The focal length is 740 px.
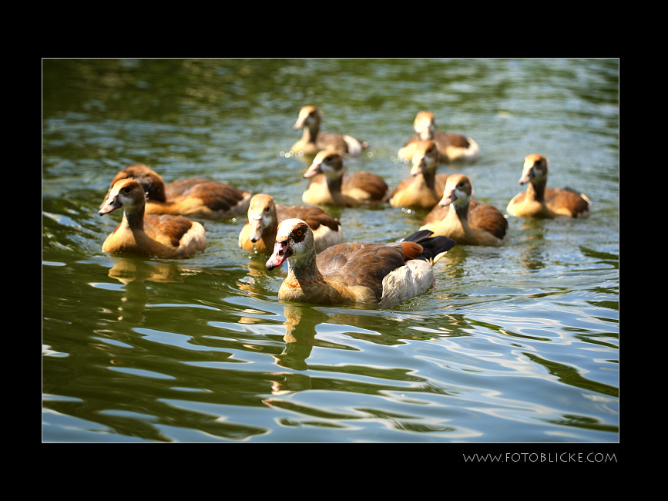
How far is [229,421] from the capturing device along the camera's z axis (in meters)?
6.12

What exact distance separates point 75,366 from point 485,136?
1470 cm

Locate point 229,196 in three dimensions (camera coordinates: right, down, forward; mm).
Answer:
(-1877, -959, 13210)

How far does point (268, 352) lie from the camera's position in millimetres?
7520

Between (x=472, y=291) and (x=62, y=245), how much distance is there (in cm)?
603

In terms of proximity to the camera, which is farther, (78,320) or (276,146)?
(276,146)

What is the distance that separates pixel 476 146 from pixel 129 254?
980 cm

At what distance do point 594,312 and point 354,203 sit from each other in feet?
20.6

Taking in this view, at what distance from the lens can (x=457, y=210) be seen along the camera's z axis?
1218 centimetres

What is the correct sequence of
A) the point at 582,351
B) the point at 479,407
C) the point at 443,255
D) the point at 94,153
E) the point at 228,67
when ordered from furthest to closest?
1. the point at 228,67
2. the point at 94,153
3. the point at 443,255
4. the point at 582,351
5. the point at 479,407

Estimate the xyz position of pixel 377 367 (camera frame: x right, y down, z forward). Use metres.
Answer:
(0.42, 1.14, 7.22)

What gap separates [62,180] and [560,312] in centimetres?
996

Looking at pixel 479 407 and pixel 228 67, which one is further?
pixel 228 67

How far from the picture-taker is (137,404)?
6.35 metres

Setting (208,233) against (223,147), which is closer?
(208,233)

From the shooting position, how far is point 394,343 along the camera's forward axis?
7800 mm

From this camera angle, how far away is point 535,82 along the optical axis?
24.9 metres

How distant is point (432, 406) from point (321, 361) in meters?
1.34

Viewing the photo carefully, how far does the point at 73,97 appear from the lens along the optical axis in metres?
20.2

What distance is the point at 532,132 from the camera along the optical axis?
64.2ft

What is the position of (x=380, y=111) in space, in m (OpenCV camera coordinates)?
(1.37, -4.05, 21.48)

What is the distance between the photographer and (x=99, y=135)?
17.4m

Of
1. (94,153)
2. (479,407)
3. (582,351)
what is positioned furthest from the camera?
(94,153)
